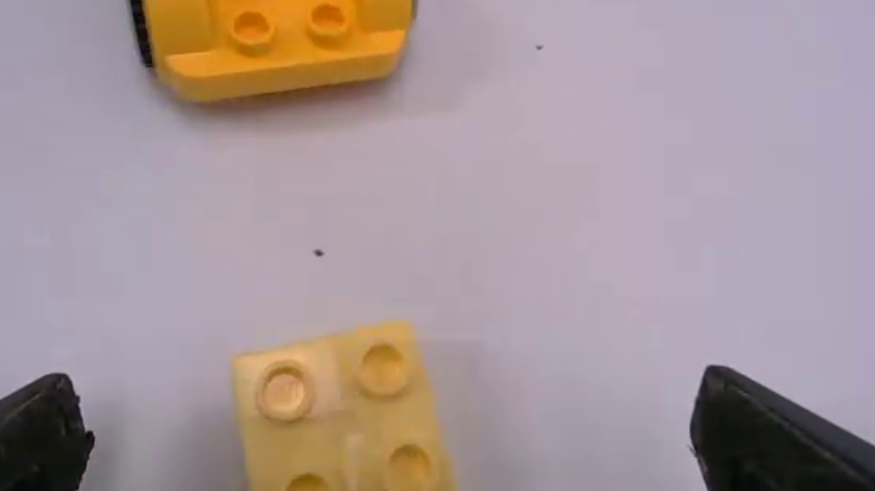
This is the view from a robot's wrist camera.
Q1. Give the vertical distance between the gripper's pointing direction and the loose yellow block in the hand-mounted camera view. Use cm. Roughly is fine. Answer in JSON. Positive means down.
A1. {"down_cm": 1}

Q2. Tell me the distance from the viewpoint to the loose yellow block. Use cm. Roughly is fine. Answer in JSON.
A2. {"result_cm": 10}

